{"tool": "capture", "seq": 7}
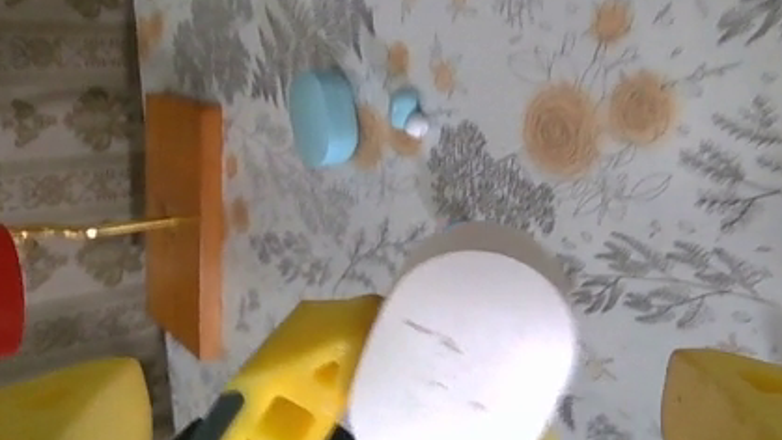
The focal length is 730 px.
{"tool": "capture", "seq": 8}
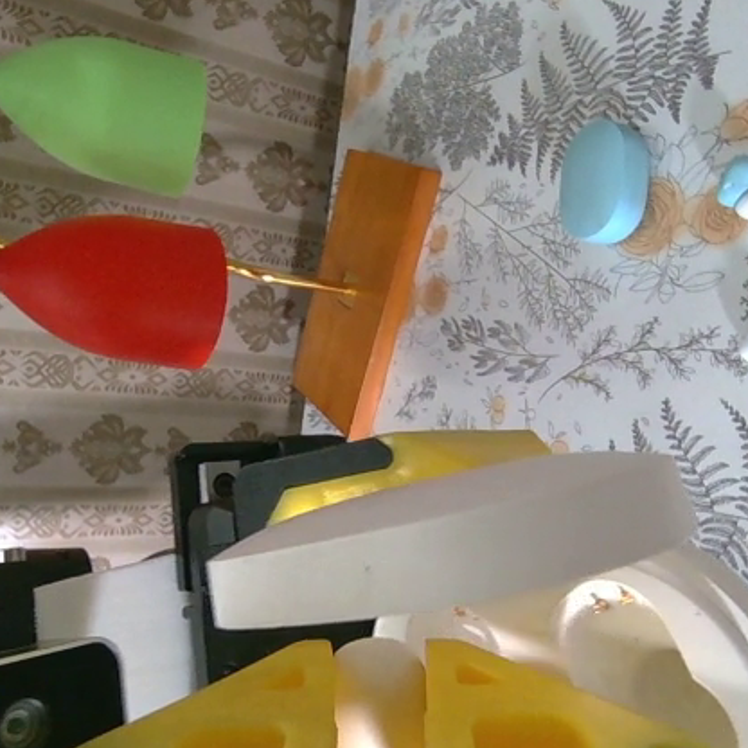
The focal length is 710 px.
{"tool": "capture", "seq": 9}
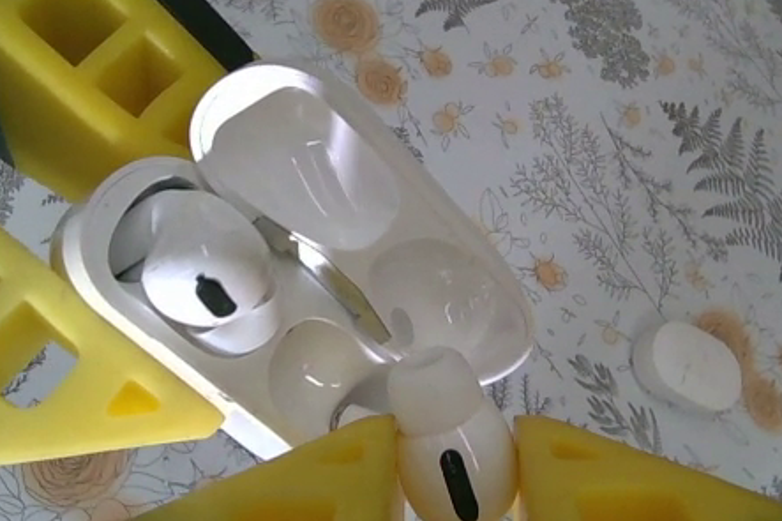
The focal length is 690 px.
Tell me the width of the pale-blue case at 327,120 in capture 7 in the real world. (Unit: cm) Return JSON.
{"value_cm": 4.1}
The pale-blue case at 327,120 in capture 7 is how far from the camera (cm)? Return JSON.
{"value_cm": 42.2}
